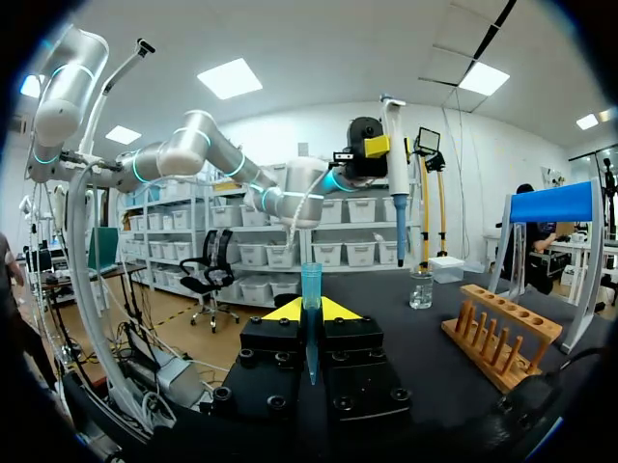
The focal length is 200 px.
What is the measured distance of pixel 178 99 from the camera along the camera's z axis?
1.875m

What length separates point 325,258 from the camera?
1954 millimetres

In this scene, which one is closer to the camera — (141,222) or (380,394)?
(380,394)

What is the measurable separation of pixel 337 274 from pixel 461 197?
6.297 ft

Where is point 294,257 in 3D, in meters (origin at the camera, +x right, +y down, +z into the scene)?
(-0.188, 0.313, 1.996)

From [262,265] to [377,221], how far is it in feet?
4.122

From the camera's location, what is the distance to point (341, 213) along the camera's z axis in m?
1.947

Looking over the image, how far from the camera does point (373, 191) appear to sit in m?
2.301

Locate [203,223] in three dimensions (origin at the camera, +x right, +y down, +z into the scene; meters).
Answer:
(-1.424, -0.027, 2.376)

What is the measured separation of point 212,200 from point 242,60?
1814 mm

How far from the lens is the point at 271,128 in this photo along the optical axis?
2579 millimetres

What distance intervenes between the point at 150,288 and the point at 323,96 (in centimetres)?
390.8

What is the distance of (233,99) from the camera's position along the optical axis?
7.221 feet

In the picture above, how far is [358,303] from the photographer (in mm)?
504

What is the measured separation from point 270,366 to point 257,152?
9.340ft

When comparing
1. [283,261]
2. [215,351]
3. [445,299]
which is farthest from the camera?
[283,261]

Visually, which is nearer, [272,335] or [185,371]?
[272,335]

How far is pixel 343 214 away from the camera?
201.4 centimetres

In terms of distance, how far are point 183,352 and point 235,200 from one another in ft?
6.502

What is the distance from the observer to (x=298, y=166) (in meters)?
0.454

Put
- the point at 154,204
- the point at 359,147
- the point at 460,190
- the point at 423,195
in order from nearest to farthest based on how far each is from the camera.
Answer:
the point at 359,147
the point at 423,195
the point at 460,190
the point at 154,204

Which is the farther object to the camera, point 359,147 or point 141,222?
point 141,222

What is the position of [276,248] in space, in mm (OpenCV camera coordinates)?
(-352, 222, 1945)
